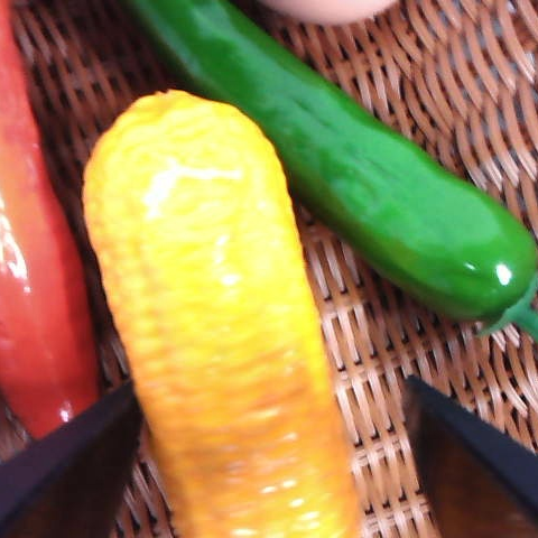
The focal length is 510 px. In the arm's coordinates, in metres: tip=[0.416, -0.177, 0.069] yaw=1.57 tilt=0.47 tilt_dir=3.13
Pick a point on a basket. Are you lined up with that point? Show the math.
Basket: at (506, 86)
Spot straight below the gripper: (278, 391)
Error right in the image ≈ 0.062 m
Error up in the image ≈ 0.079 m
Image right, in the arm's axes = (cos(yaw), sin(yaw)) = (cos(1.57), sin(1.57)) = (0.001, 1.000)
Image up, in the arm's axes = (-sin(yaw), cos(yaw)) = (-1.000, 0.001)
Move = error right × image right + error up × image up = 0.062 × (0.001, 1.000) + 0.079 × (-1.000, 0.001) = (-0.079, 0.062) m
Goal = tip + move = (0.416, -0.177) + (-0.079, 0.062) = (0.337, -0.115) m
Length of the move = √((-0.079)² + 0.062²) = 0.100 m
Lined up (within 0.02 m)? 0.100 ≥ 0.02, so no
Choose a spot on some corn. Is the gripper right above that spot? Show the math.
Corn: at (189, 212)
Spot straight below the gripper: (278, 391)
Error right in the image ≈ -0.018 m
Error up in the image ≈ 0.039 m
Image right, in the arm's axes = (cos(yaw), sin(yaw)) = (cos(1.57), sin(1.57)) = (0.001, 1.000)
Image up, in the arm's axes = (-sin(yaw), cos(yaw)) = (-1.000, 0.001)
Move = error right × image right + error up × image up = -0.018 × (0.001, 1.000) + 0.039 × (-1.000, 0.001) = (-0.039, -0.018) m
Goal = tip + move = (0.416, -0.177) + (-0.039, -0.018) = (0.377, -0.195) m
Length of the move = √((-0.039)² + (-0.018)²) = 0.043 m
Lined up (within 0.02 m)? 0.043 ≥ 0.02, so no
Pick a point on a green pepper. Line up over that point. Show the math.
Green pepper: at (428, 230)
Spot straight below the gripper: (278, 391)
Error right in the image ≈ 0.038 m
Error up in the image ≈ 0.039 m
Image right, in the arm's axes = (cos(yaw), sin(yaw)) = (cos(1.57), sin(1.57)) = (0.001, 1.000)
Image up, in the arm's axes = (-sin(yaw), cos(yaw)) = (-1.000, 0.001)
Move = error right × image right + error up × image up = 0.038 × (0.001, 1.000) + 0.039 × (-1.000, 0.001) = (-0.039, 0.038) m
Goal = tip + move = (0.416, -0.177) + (-0.039, 0.038) = (0.377, -0.139) m
Length of the move = √((-0.039)² + 0.038²) = 0.054 m
Lined up before moving (within 0.02 m)? 0.054 ≥ 0.02, so no
